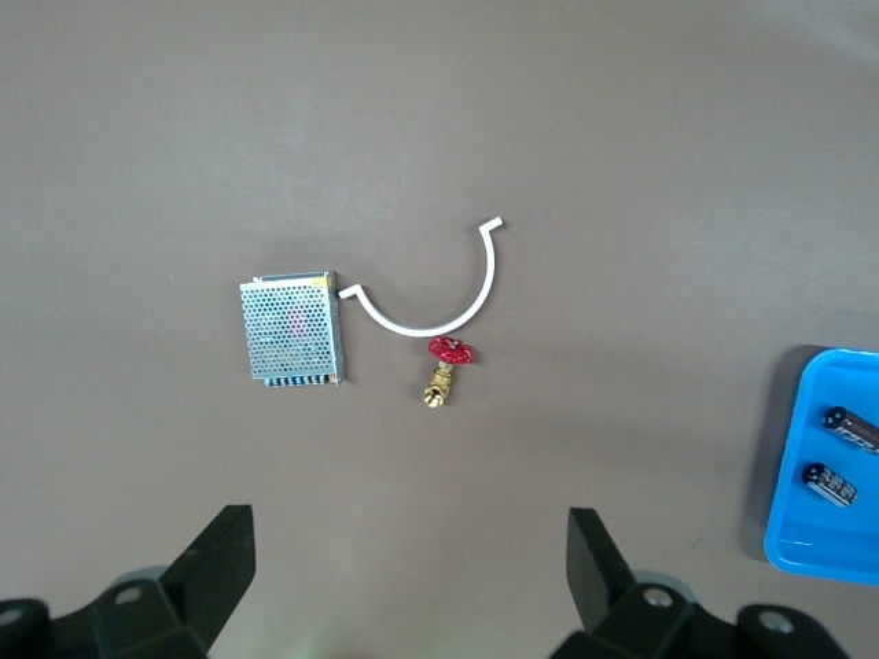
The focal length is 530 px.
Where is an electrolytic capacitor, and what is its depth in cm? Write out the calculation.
Pixel: (819, 477)
Edge pixels: (807, 468), (852, 501)
Apparent span = √((852 - 807)² + (501 - 468)²) = 56 px
True span ≈ 5.9 cm
Distance from the camera = focal length · true span / apparent span = 530 · 5.9 / 56 = 55.8 cm
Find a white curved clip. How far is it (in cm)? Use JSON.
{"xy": [496, 223], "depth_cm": 58.1}
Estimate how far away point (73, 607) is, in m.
0.704
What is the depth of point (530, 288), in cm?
60.7
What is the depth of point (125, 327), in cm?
64.4
